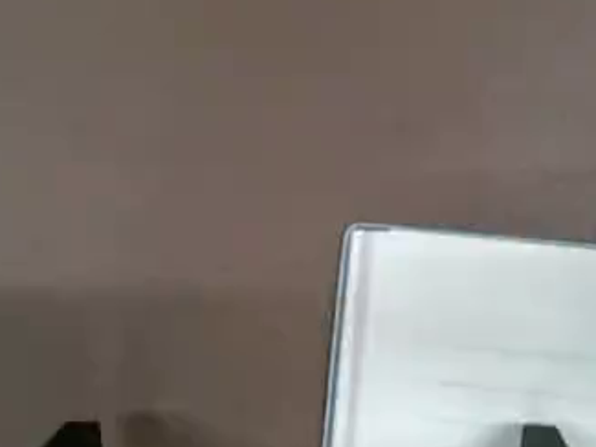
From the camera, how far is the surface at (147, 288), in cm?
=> 16.6 cm
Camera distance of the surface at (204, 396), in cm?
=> 16.4 cm
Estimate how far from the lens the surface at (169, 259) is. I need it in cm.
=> 16.5 cm
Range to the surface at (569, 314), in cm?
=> 14.6 cm
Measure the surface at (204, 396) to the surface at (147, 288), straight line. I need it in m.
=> 0.028 m
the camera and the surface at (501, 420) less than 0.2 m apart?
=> yes
